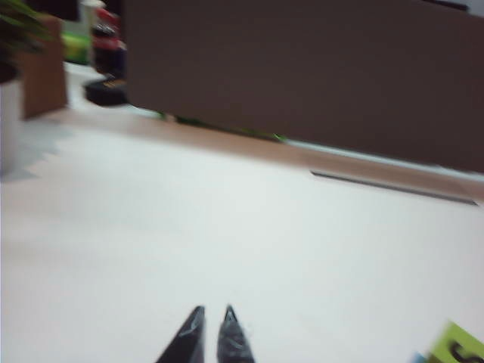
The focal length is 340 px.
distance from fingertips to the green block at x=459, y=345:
272 millimeters
